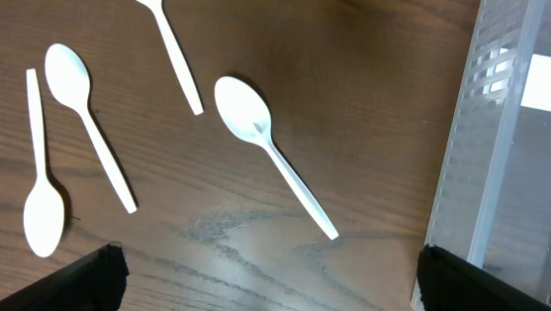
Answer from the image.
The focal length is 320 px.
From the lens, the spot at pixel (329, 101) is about 280 mm away.
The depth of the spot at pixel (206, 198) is 285 mm.
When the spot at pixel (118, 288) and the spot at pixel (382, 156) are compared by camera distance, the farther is the spot at pixel (382, 156).
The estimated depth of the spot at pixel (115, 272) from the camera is 91 mm.
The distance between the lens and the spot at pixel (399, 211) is 282 mm.
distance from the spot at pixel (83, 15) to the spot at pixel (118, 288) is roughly 283 mm
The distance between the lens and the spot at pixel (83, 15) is 282 mm.
